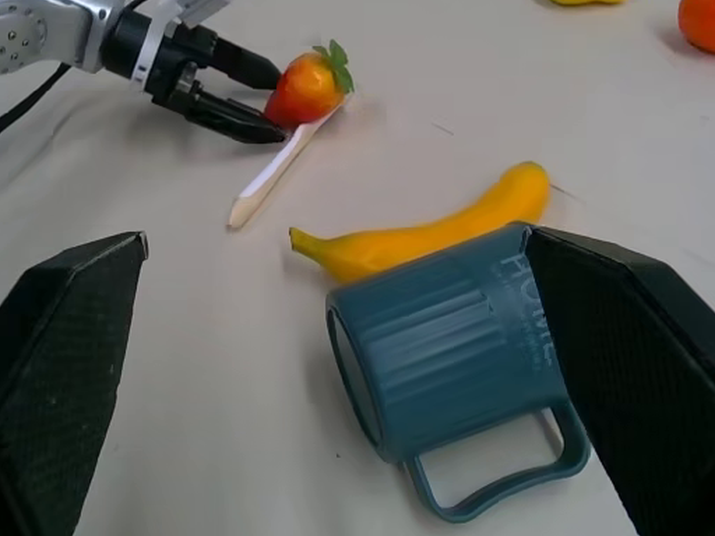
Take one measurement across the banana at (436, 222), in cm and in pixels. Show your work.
Actual size ≈ 14.1 cm
Endpoints: (310, 258), (551, 190)
Size in the image = √((551 - 310)² + (258 - 190)²) = 250 px
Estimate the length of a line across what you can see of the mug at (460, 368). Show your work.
Actual size ≈ 9.4 cm
Endpoints: (420, 260), (507, 495)
Size in the image = √((507 - 420)² + (495 - 260)²) = 251 px
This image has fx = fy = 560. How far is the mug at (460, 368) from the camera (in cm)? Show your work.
Depth = focal length × actual size / size in the image = 560 × 9.4 / 251 = 21.0 cm
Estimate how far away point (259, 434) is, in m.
0.243
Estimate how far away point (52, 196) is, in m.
0.385
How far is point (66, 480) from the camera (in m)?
0.068
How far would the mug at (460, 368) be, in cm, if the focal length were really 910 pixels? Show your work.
Depth = focal length × actual size / size in the image = 910 × 9.4 / 251 = 34.1 cm
